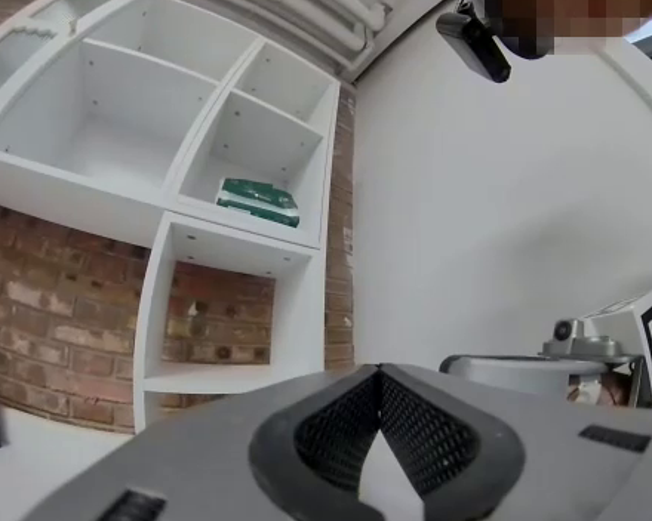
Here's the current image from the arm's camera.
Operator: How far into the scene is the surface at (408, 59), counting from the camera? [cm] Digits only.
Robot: 91.7
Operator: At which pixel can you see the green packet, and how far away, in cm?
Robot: (257, 200), 43.9 centimetres
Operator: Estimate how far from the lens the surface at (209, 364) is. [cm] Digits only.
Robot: 55.4
